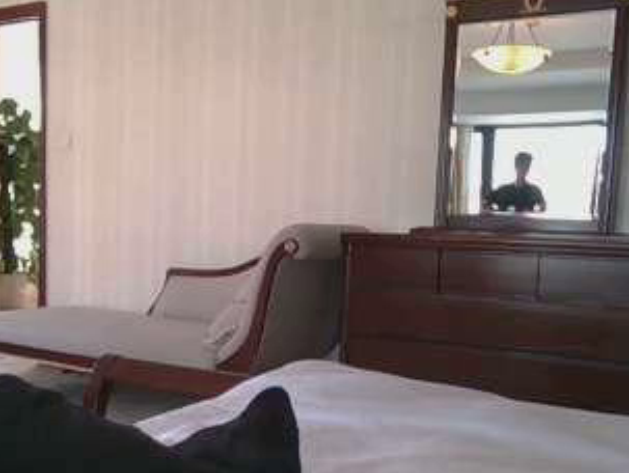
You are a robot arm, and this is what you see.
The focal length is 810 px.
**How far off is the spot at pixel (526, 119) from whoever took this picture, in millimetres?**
Its depth is about 3374 millimetres.

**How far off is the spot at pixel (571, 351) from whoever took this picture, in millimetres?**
Its depth is about 2861 millimetres.

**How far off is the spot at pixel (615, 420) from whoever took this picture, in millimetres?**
Its depth is about 1358 millimetres.

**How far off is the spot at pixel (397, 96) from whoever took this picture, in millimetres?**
Its depth is about 3673 millimetres.

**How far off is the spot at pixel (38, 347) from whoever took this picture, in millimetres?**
Its depth is about 3702 millimetres.

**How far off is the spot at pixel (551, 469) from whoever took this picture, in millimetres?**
Its depth is about 1012 millimetres.

